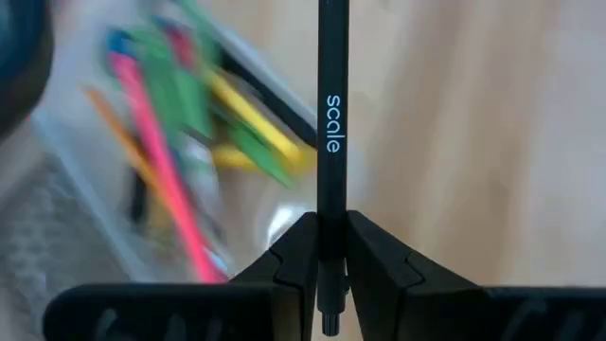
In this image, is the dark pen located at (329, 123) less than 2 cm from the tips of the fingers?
no
